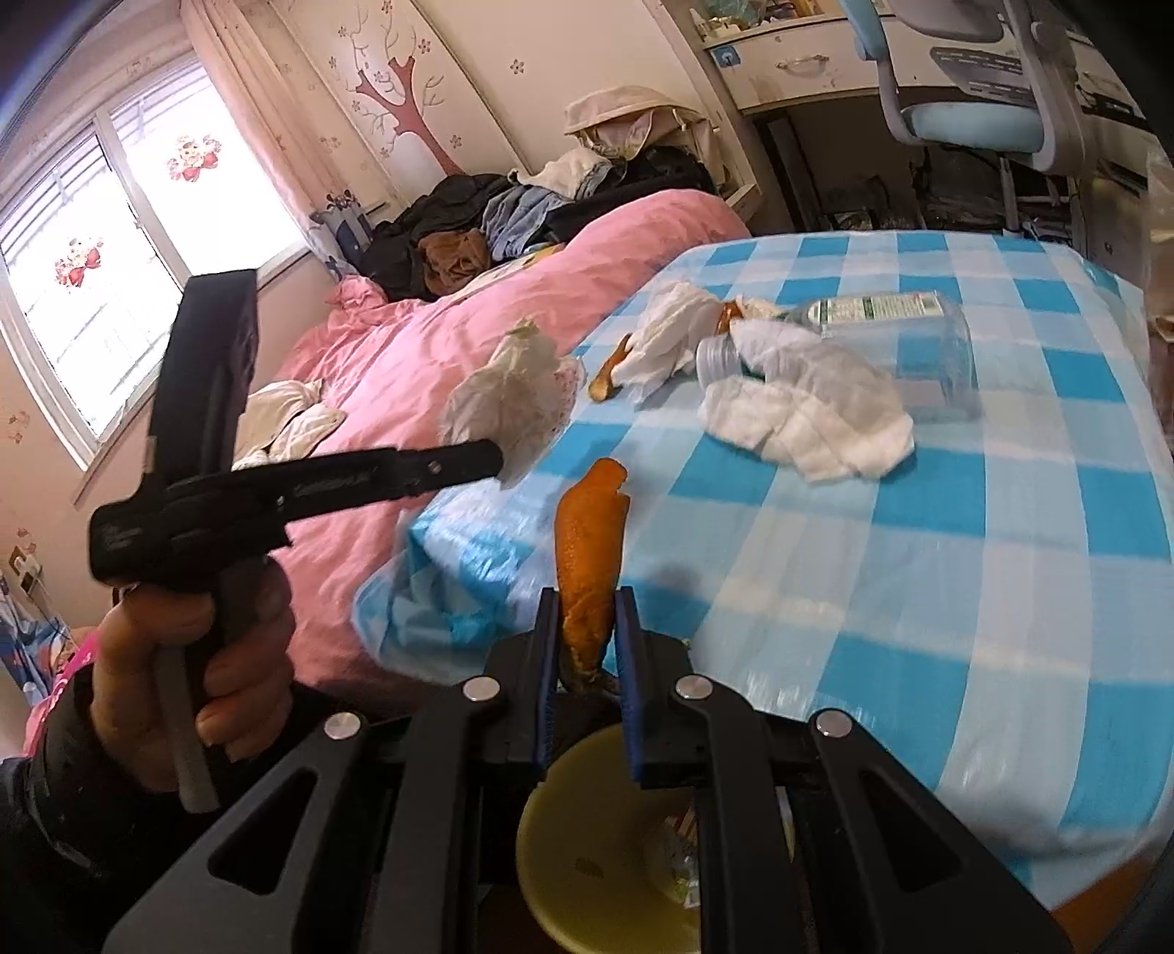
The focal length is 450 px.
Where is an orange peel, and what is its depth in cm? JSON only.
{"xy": [589, 557], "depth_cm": 12.5}
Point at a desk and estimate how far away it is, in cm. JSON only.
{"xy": [952, 586], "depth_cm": 13.0}
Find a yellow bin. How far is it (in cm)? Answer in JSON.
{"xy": [587, 882], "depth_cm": 31.2}
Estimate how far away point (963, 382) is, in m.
0.171
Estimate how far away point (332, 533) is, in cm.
36.3
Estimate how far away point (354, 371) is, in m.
0.823
